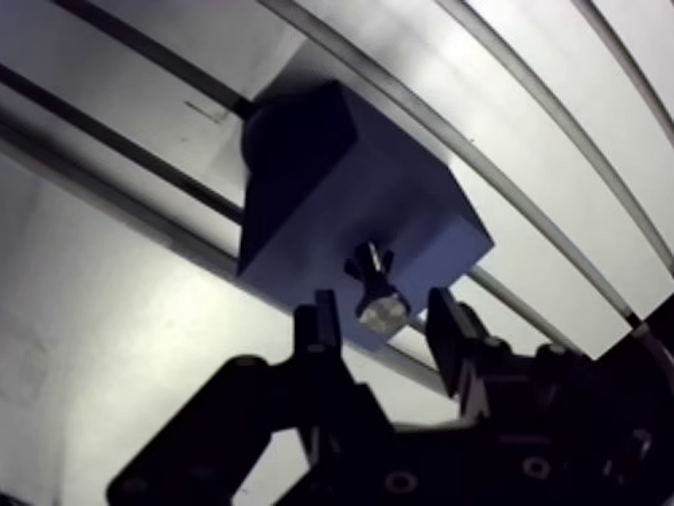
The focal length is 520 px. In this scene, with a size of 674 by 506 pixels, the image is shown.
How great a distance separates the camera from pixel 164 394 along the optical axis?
0.32 m

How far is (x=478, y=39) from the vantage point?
0.743ft

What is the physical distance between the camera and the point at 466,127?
0.808ft

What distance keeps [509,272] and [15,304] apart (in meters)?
0.30

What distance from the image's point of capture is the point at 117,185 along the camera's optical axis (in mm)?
249

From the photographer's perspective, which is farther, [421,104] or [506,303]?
[506,303]

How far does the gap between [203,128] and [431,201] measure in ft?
0.38

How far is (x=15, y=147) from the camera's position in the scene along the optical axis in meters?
0.22

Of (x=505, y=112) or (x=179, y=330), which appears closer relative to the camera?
(x=505, y=112)

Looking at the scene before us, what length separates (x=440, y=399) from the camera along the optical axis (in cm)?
35.2

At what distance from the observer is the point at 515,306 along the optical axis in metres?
0.33

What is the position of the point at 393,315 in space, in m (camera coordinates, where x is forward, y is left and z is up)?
(0.177, -0.020, -0.021)

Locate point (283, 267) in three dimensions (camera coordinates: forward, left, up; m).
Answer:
(0.198, 0.021, -0.005)

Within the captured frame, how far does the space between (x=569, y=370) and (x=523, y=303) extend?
0.22 m

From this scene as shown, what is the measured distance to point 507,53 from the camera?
23.2cm

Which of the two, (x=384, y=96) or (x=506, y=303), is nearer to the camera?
(x=384, y=96)

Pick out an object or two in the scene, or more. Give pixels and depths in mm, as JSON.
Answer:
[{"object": "blue block", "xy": [311, 182], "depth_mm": 184}]
